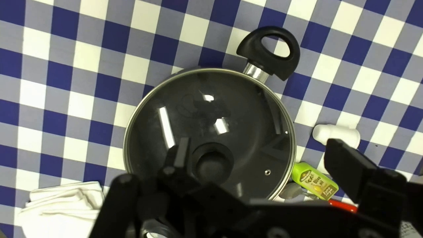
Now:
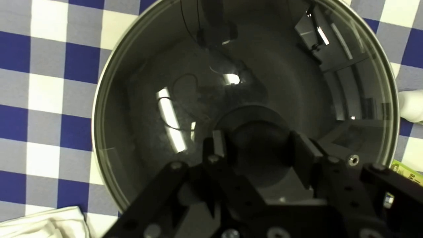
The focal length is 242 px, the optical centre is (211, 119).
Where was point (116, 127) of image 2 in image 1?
[134, 140]
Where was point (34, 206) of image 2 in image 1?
[67, 179]
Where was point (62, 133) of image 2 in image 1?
[90, 132]
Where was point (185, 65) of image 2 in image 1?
[179, 99]
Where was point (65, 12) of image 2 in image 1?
[99, 53]
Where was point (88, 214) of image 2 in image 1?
[105, 187]
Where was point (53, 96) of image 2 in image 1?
[86, 107]
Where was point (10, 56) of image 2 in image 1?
[57, 78]
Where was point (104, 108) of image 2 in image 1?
[130, 131]
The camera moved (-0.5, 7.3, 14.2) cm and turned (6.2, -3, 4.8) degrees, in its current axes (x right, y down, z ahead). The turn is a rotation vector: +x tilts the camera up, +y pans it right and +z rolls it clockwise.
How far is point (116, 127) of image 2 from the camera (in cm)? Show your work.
Same point in image 1: (134, 140)
Lens distortion: small
Corrected for the turn = (134, 140) rotated by (-6.2, 3, -4.8) degrees = (150, 172)
Shift in y = 172 − 127 = 45 px
Pixels from centre = 172 − 119 = 53 px
Depth = (focal length × move down − pixels from centre × move ahead) ÷ shift = (242 × 7.3 − 53 × 14.2) ÷ 45 = (1766.6 − 752.6) ÷ 45 = 1014 ÷ 45 = 22.5 cm
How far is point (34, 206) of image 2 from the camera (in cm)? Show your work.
Same point in image 1: (67, 179)
Lens distortion: small
Corrected for the turn = (67, 179) rotated by (-6.2, 3, -4.8) degrees = (85, 217)
Shift in x = 85 − 34 = 51 px
Pixels from centre = 85 − 211 = -126 px
Depth = (focal length × move right − pixels from centre × move ahead) ÷ shift = (242 × (-0.5) − (-126) × 14.2) ÷ 51 = (-121 − (-1789.2)) ÷ 51 = 1668.2 ÷ 51 = 32.7 cm
